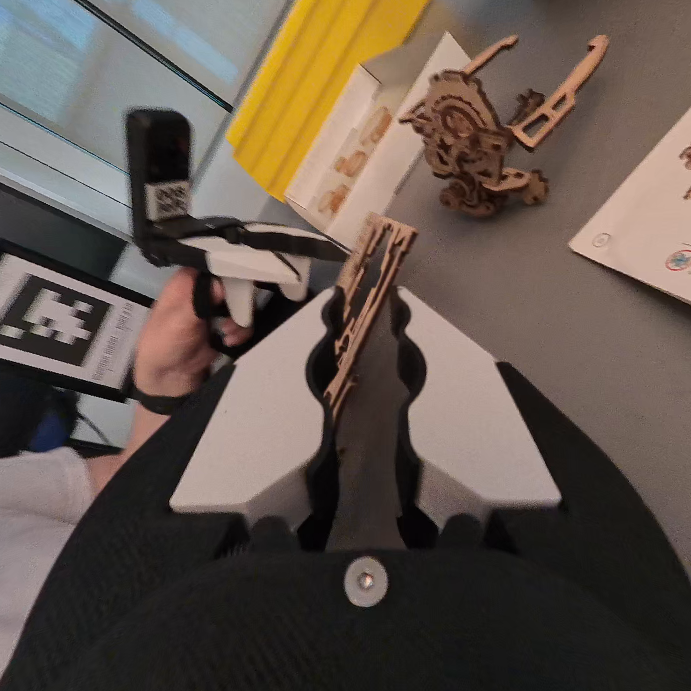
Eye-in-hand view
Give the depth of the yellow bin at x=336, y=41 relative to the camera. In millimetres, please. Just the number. 374
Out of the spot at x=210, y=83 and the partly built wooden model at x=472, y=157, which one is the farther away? spot at x=210, y=83
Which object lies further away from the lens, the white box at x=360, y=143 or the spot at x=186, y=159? white box at x=360, y=143
